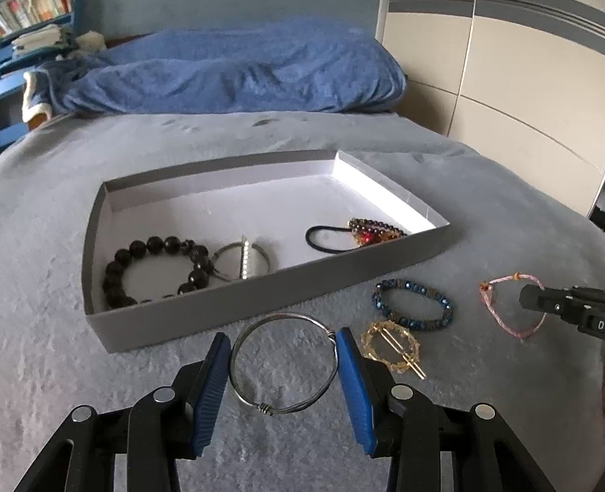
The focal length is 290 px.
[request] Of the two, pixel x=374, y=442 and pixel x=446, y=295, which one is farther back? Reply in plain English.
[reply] The more distant is pixel x=446, y=295.
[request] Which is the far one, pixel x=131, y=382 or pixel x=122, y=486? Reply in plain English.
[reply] That's pixel x=131, y=382.
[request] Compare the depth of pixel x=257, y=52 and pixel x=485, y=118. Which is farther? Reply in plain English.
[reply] Probably pixel x=485, y=118.
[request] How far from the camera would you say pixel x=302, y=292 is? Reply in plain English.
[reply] It's roughly 19 centimetres from the lens.
